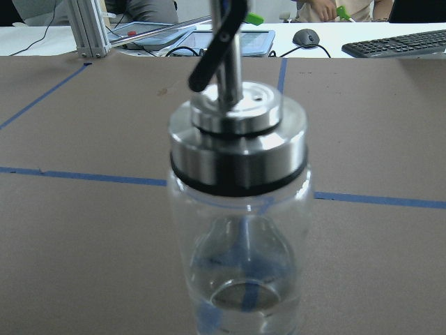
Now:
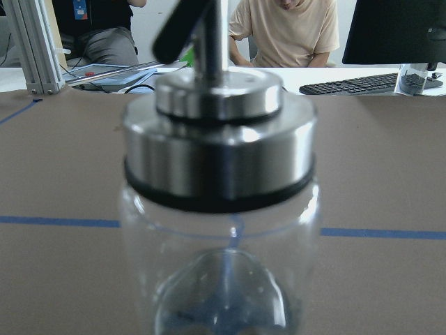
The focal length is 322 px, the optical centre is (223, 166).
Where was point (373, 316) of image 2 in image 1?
[379, 272]
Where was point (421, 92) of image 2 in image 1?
out of view
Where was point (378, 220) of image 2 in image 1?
[399, 189]
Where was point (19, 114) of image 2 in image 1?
[73, 78]
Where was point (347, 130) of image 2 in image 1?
[383, 97]
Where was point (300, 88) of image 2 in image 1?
[343, 46]
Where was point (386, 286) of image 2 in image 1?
[396, 248]
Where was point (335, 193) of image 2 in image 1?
[362, 162]
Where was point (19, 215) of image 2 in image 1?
[82, 172]
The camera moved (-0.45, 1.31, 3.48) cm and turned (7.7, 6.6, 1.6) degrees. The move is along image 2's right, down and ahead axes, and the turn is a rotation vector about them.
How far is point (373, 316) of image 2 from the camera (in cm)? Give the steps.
Match in image 1: (379, 272)
Lens distortion: small
With the camera's turn undone = (379, 272) rotated by (-7.7, -6.6, -1.6) degrees = (346, 312)
Parallax in x = 346 - 373 = -27 px
Pixels from centre = 346 - 223 = 123 px
Depth = (focal length × move right - pixels from centre × move ahead) / parallax = (322 × (-0.45) - 123 × 3.48) / (-27) = (-144.9 - 428.04) / (-27) = -572.94 / (-27) = 21.2 cm
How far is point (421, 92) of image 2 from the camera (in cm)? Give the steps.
Match in image 1: out of view, so can't triangulate
Estimated depth ≈ 84.6 cm
